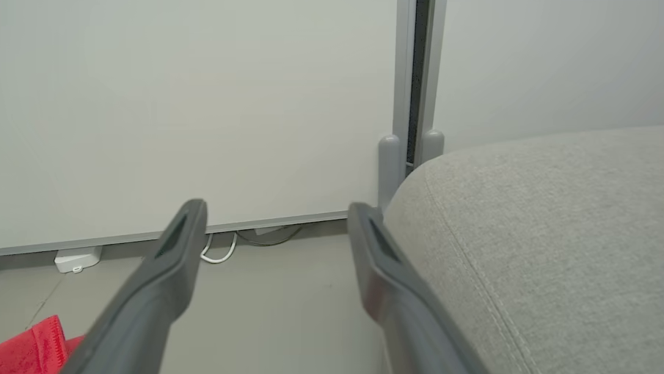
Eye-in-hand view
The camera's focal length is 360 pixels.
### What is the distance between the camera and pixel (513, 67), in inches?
26 in

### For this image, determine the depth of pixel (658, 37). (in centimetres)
66 cm

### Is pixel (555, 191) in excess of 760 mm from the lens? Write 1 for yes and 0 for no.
0

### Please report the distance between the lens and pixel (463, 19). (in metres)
0.61 m

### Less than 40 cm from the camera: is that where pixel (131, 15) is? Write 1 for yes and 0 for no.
0

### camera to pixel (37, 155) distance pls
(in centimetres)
61 cm

